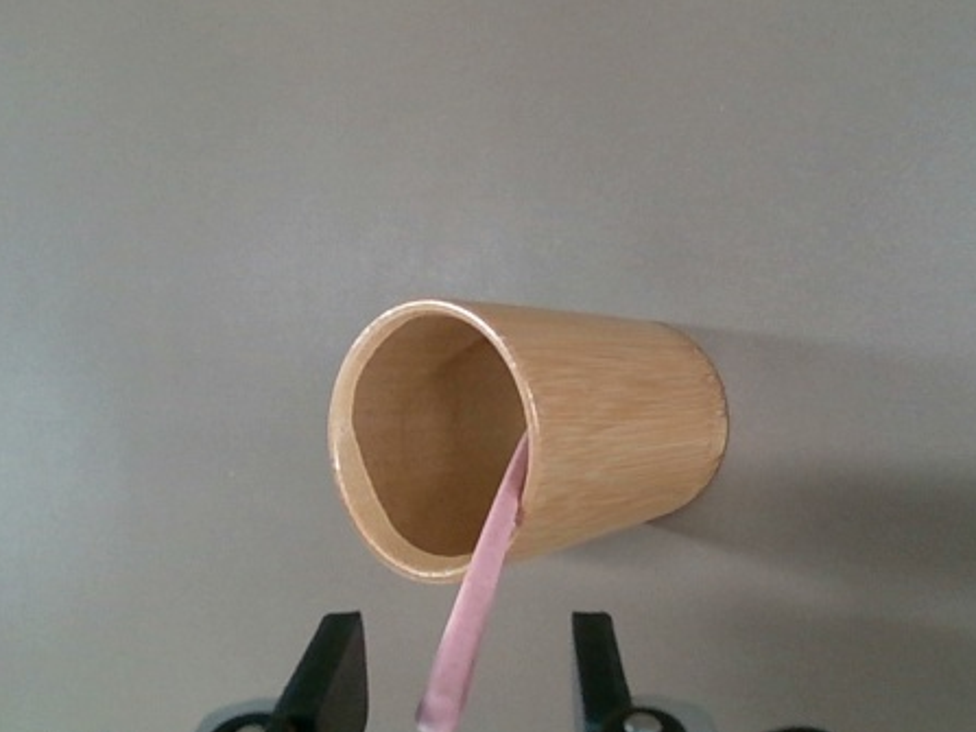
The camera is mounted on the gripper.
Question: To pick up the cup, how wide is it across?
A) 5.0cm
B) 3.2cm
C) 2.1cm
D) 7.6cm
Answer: D

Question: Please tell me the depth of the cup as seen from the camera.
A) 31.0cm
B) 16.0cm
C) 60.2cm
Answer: A

